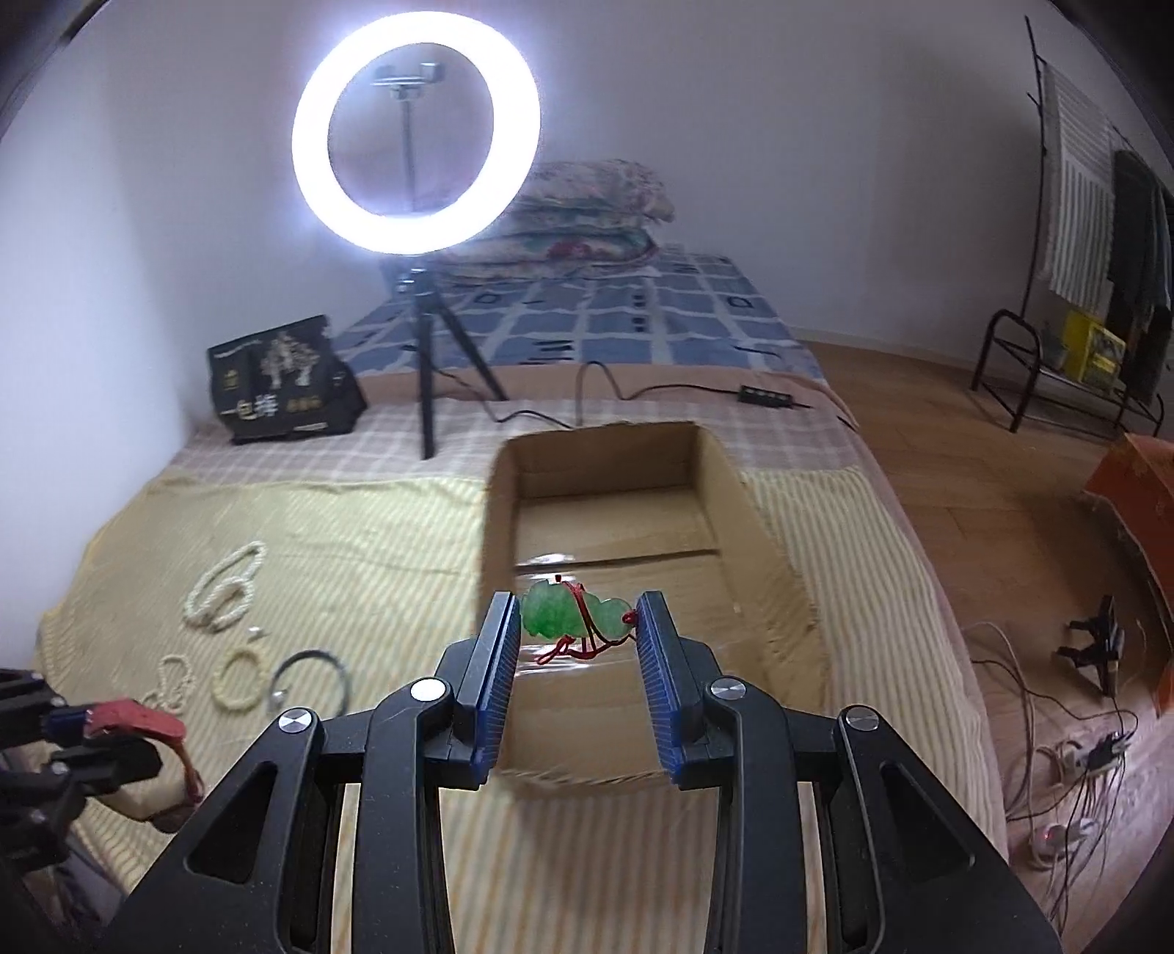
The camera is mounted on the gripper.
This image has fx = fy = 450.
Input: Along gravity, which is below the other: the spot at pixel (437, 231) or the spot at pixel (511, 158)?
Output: The spot at pixel (437, 231)
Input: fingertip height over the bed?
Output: 14.5 cm
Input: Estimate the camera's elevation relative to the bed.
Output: 25.5 cm
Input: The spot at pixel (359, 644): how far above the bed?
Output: 0.0 cm
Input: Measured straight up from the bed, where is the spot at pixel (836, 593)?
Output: 0.0 cm
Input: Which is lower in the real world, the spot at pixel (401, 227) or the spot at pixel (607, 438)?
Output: The spot at pixel (607, 438)
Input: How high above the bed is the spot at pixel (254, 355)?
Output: 11.8 cm
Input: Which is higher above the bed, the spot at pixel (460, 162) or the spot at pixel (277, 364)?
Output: The spot at pixel (460, 162)
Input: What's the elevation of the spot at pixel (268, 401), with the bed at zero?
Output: 5.7 cm
